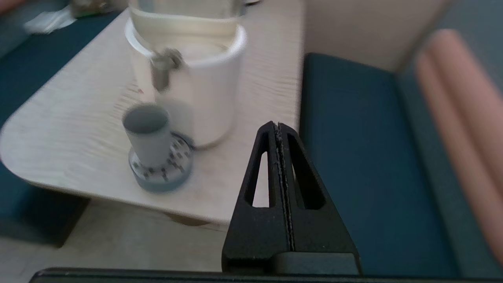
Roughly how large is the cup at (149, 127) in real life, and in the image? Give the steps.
Physical span: about 11.8 cm
Edge pixels: (139, 104), (164, 163)
Span in the image = sqrt((164 - 139)^2 + (163 - 104)^2) = 64 px
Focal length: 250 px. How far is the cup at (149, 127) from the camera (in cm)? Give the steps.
Distance = focal length * physical span / span in the image = 250 * 11.8 / 64 = 46.1 cm
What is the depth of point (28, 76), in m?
1.055
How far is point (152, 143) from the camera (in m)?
0.420
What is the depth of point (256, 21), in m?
0.956
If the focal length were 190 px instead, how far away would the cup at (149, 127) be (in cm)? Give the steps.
Distance = focal length * physical span / span in the image = 190 * 11.8 / 64 = 35.0 cm
